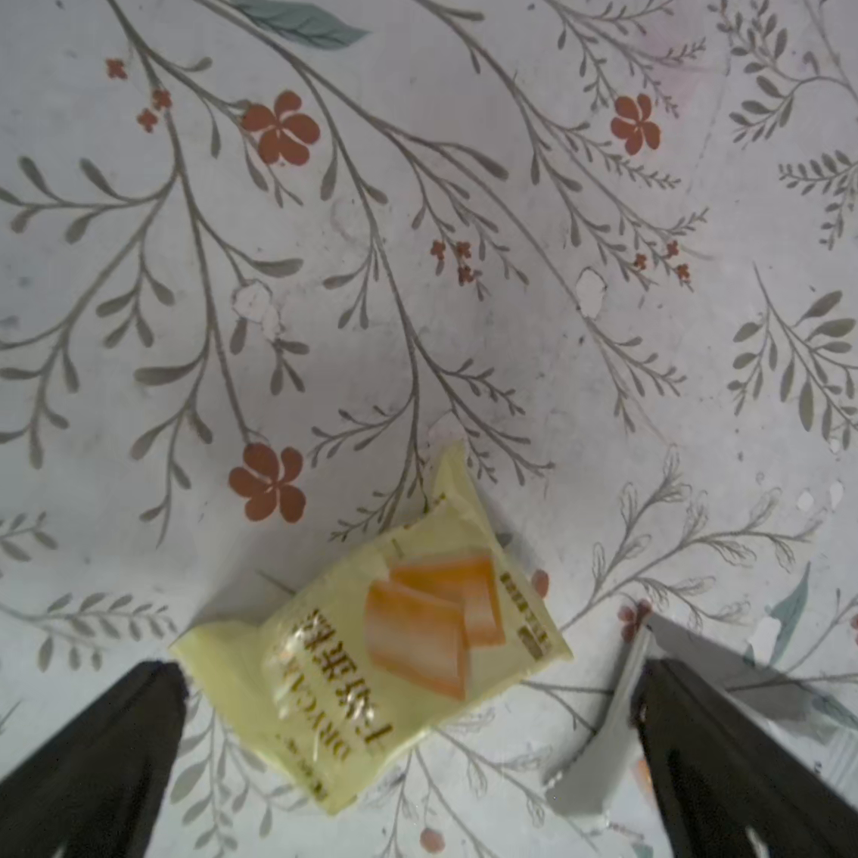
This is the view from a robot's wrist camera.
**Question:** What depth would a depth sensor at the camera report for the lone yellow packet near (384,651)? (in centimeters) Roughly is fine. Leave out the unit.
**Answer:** 11

